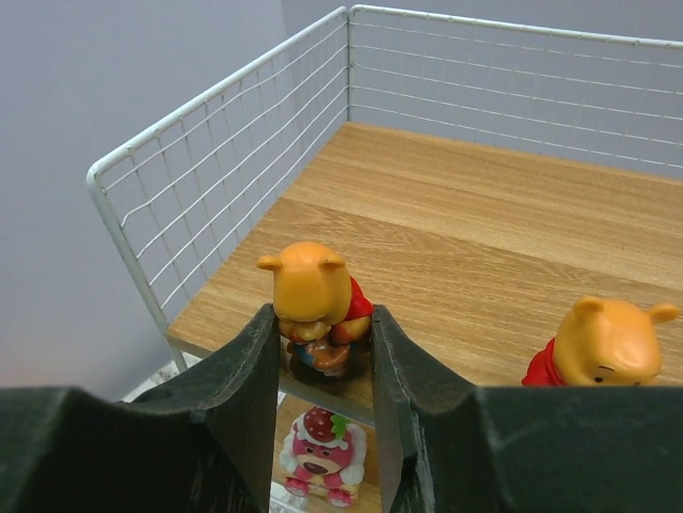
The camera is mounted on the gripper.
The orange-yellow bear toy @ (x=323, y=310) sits 3 cm from the gripper's fingertips.
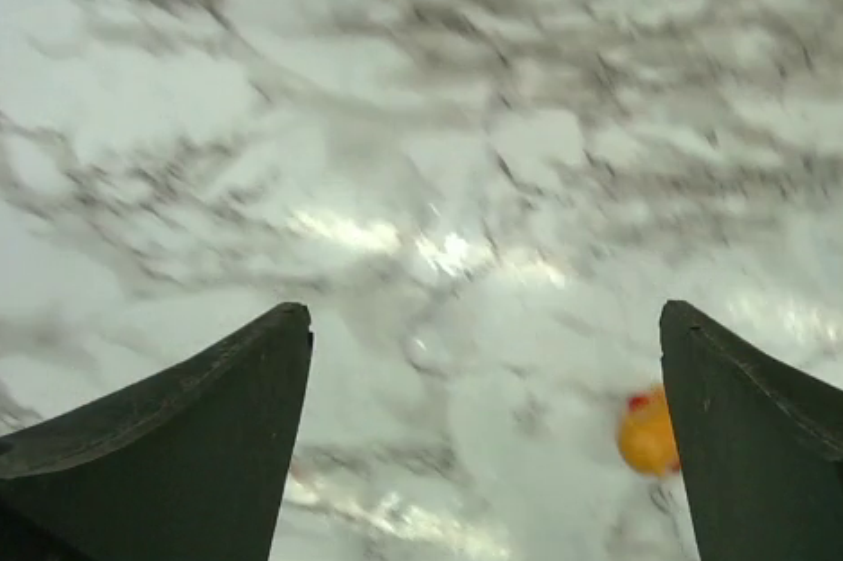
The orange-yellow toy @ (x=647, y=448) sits 12 cm from the gripper's fingertips.
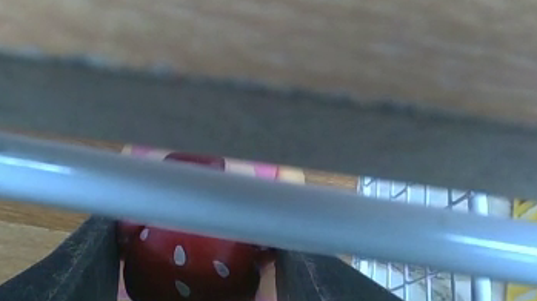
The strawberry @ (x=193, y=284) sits 2 cm from the gripper's fingertips.
